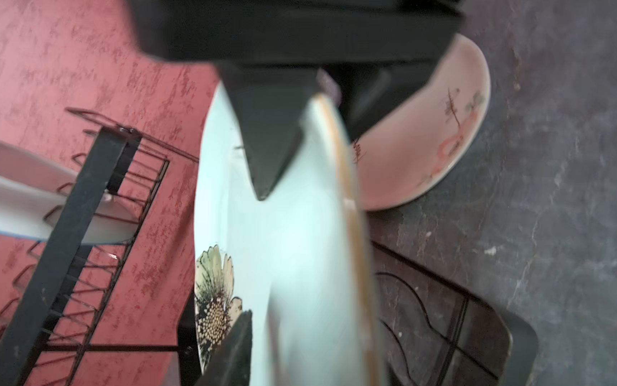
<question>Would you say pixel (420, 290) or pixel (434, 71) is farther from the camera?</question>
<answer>pixel (420, 290)</answer>
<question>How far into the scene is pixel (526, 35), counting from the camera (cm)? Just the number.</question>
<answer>21.1</answer>
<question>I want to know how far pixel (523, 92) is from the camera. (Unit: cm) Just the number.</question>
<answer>19.9</answer>
